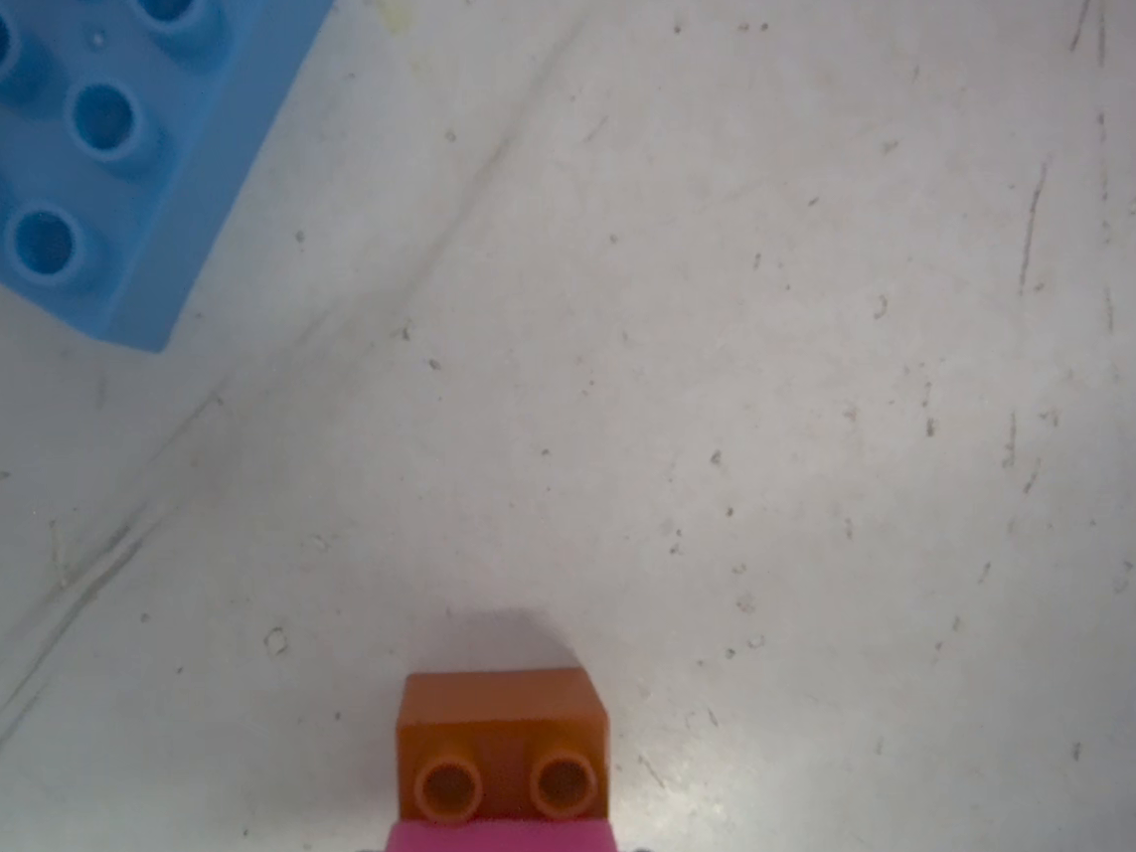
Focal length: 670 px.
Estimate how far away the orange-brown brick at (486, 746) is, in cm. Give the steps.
Physical size ≈ 3.0 cm
Opposite edges: (395, 750), (608, 742)
Apparent size = sqrt((608 - 395)^2 + (750 - 742)^2) = 213 px
Distance = focal length * physical size / apparent size = 670 * 3.0 / 213 = 9.4 cm
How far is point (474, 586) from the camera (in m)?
0.115
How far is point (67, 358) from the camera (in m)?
0.106
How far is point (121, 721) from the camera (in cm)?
11.4
